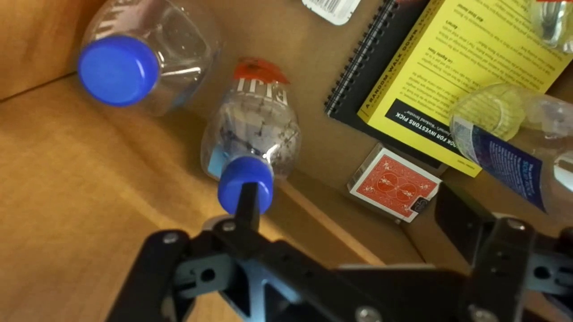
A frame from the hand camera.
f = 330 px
1. Would you say the red card deck is wider than 4 cm?
Yep.
2. Find the yellow book. Give the pixel, then the depth in centimeters.
(447, 76), 29.9 cm
3. For this image, determine the depth of the dark blue label. Measure in centimeters.
22.6 cm.
